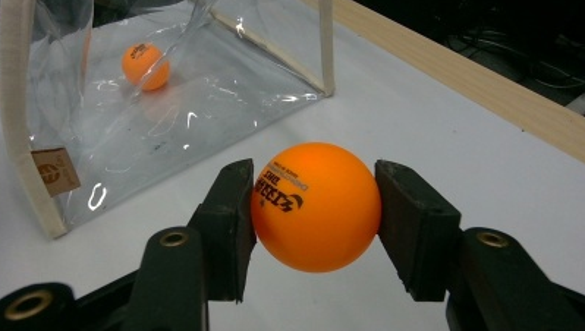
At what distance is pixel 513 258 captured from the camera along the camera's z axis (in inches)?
2.51

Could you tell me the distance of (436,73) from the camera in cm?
36.4

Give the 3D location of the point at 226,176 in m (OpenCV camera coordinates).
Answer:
(-0.020, 0.003, 0.094)

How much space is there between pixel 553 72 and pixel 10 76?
1815mm

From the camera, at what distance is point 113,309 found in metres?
0.066

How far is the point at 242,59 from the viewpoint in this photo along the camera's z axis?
0.346 metres

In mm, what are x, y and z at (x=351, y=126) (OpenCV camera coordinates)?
(51, -34, 277)

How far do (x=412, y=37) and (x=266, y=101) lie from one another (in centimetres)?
24.3

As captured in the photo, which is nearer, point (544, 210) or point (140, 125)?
point (544, 210)

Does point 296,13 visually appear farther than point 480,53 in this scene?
No

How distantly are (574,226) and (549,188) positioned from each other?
0.103ft

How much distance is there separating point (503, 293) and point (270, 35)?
37.0 centimetres

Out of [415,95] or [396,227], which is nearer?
[396,227]

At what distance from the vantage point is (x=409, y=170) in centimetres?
9.5

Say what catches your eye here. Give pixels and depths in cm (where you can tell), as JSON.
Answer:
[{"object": "orange ball", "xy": [315, 207], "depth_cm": 8.2}, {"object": "clear bag", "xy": [198, 79]}]

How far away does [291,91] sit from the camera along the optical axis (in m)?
0.309

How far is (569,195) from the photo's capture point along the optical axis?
23.0 centimetres

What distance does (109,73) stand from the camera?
0.324m
